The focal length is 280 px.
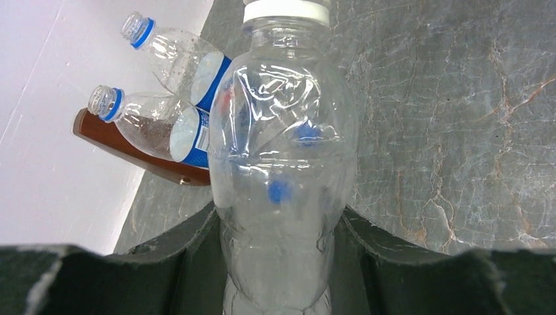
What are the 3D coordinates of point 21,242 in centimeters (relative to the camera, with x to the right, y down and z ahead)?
(-48.4, 15.6, 52.1)

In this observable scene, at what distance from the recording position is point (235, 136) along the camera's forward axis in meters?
0.086

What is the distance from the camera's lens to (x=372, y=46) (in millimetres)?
364

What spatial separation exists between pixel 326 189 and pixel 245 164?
1.02 inches

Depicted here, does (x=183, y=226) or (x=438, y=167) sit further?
(x=438, y=167)

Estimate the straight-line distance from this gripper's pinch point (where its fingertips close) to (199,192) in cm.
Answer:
37.3

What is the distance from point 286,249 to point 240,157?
32 mm

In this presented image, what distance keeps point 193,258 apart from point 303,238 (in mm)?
34

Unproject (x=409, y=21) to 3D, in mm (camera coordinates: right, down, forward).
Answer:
(155, -167, 343)

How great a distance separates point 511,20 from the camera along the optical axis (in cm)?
27.6

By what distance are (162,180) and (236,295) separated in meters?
0.527

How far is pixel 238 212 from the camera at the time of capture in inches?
3.51

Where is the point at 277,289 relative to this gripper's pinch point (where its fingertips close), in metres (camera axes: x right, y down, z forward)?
(0.000, 0.024, -0.057)

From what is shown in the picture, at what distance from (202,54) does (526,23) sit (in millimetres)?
317

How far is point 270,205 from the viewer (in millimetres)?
86

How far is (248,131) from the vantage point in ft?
0.279

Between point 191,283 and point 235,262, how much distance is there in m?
0.027

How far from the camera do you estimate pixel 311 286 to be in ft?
0.306

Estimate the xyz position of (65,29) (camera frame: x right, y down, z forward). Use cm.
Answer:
(-38.9, -23.1, 50.4)

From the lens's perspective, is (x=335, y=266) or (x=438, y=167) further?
(x=438, y=167)

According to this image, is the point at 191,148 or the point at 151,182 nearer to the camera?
the point at 191,148

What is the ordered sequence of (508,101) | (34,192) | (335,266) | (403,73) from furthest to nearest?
(34,192) > (403,73) > (508,101) > (335,266)

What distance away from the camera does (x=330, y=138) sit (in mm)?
87

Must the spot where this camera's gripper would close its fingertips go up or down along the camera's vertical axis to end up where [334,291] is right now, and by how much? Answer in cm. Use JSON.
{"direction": "down", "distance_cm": 3.2}

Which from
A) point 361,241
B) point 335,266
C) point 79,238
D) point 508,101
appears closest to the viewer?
point 361,241

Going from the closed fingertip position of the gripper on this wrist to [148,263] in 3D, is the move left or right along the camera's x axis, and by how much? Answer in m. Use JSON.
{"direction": "left", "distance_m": 0.024}

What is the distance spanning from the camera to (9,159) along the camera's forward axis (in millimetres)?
487
